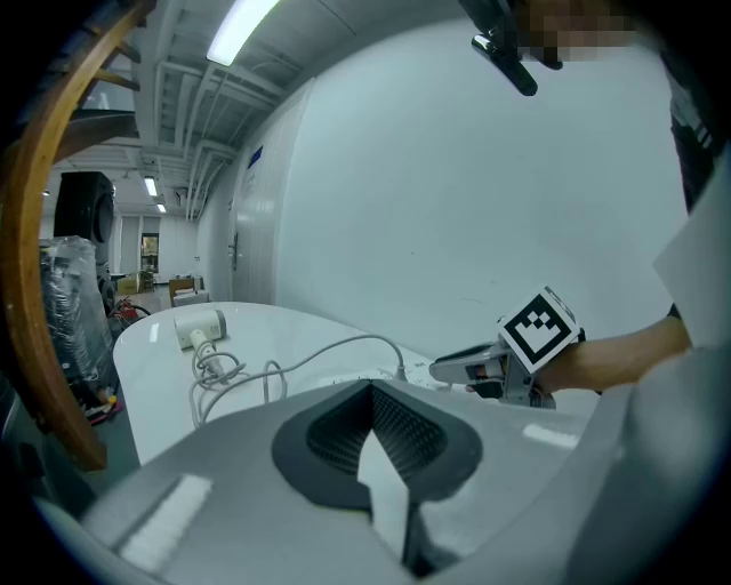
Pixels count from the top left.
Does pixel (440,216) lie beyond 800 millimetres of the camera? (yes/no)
No.
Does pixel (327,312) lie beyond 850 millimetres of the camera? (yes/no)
No.
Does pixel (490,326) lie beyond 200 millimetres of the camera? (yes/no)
Yes.
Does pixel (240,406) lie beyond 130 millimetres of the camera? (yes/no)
Yes.
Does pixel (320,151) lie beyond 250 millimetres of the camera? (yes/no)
Yes.
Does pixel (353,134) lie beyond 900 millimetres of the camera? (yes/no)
No.
